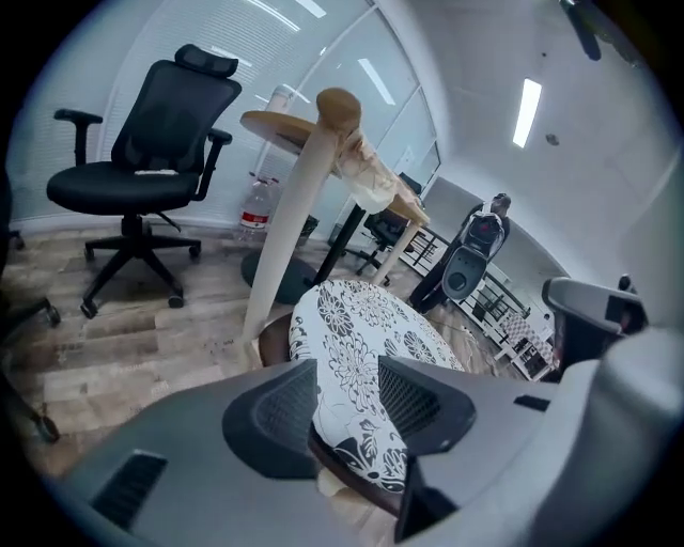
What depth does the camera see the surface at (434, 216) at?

Approximately 3400 mm

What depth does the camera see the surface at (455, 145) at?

Approximately 2396 mm

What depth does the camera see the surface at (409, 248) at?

Approximately 1516 mm

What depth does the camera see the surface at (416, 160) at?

Approximately 2059 mm

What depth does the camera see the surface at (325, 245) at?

Approximately 1823 mm

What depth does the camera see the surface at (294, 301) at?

Approximately 860 mm

